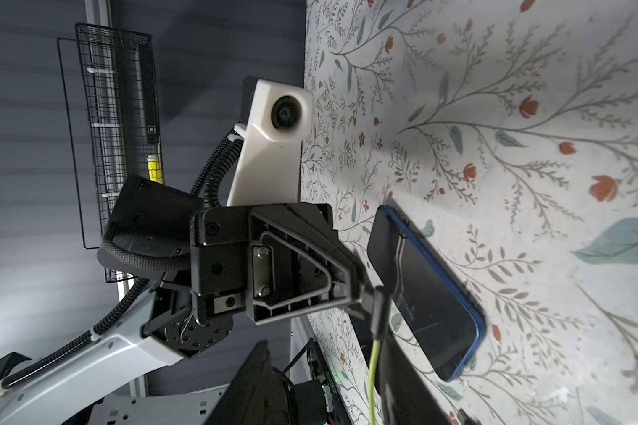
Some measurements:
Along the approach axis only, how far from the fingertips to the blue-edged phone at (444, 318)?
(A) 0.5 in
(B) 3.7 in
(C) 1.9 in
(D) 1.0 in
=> (B)
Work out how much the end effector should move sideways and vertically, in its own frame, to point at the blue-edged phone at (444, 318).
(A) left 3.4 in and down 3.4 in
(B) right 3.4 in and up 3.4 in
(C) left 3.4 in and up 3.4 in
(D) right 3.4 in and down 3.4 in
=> (D)
